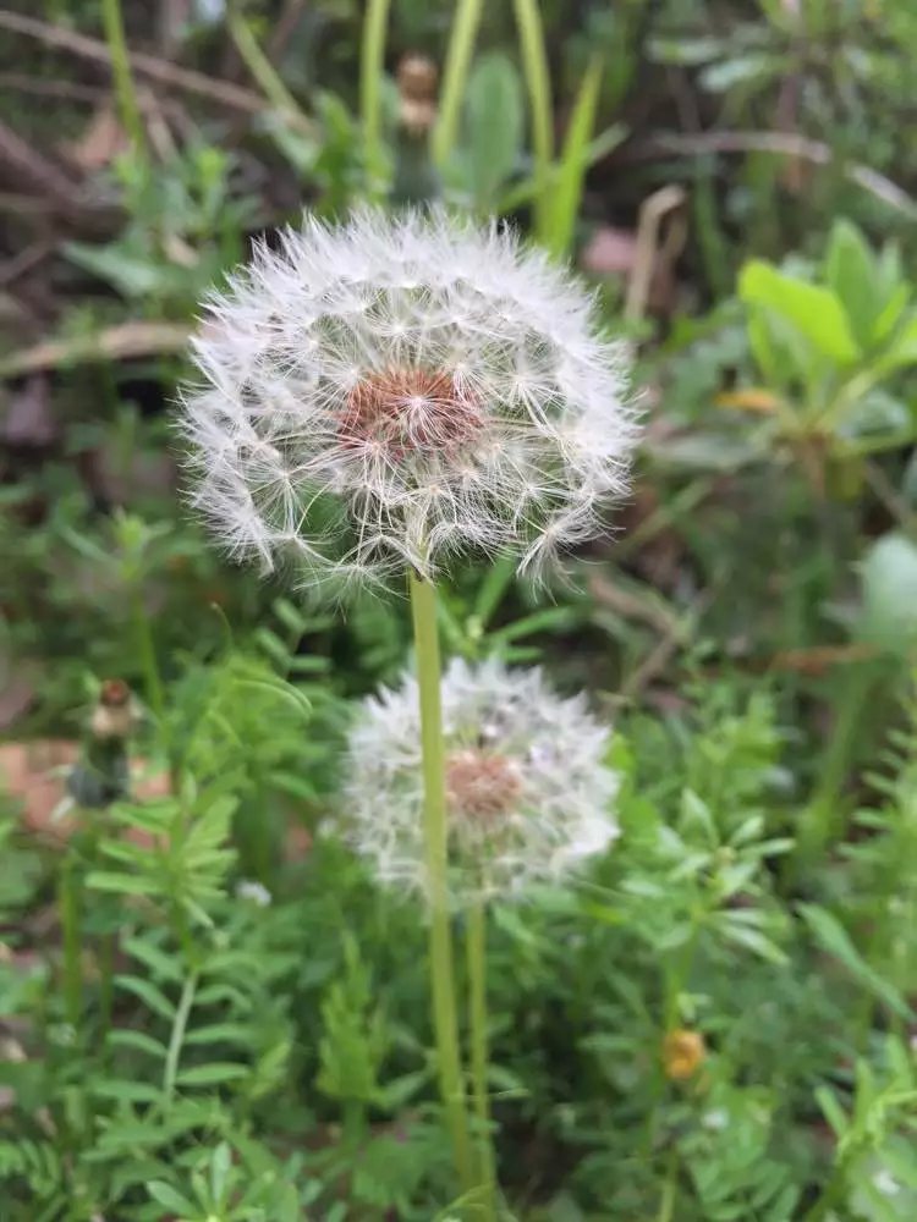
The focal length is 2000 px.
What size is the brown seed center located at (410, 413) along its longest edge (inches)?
About 0.6 inches.
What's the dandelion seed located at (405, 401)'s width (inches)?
About 2.0 inches.
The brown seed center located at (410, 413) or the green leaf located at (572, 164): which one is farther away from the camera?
The green leaf.
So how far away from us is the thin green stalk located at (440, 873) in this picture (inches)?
About 9.3 inches.
